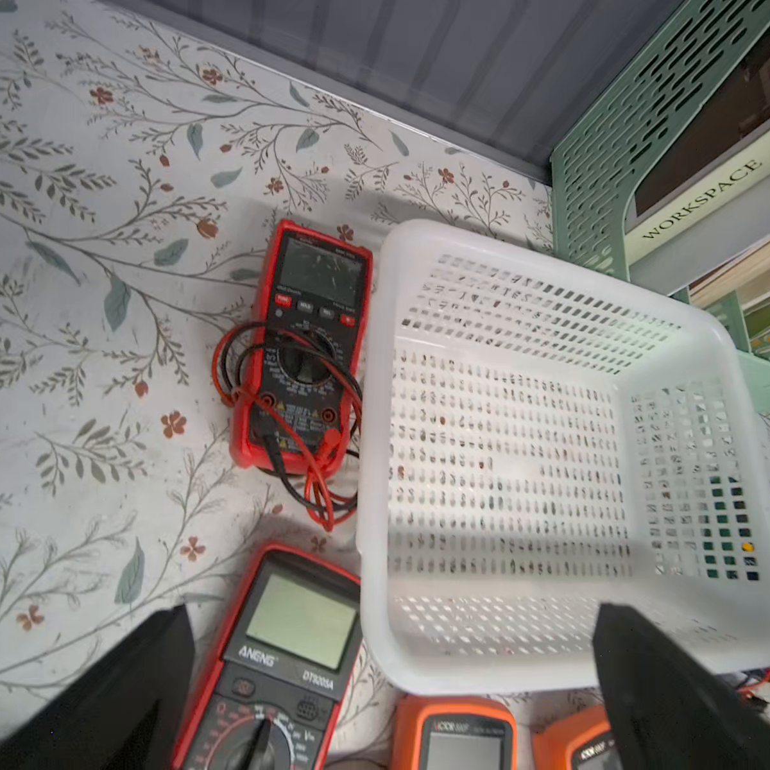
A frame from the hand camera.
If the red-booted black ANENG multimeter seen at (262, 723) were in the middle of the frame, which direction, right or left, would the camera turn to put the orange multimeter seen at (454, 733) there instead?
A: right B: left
A
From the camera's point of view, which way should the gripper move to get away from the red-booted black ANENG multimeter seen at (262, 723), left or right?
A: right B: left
A
